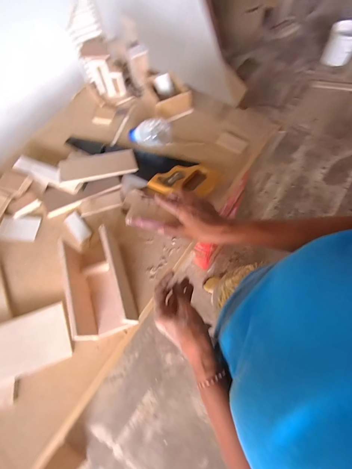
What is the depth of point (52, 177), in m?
0.57
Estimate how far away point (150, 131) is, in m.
0.58
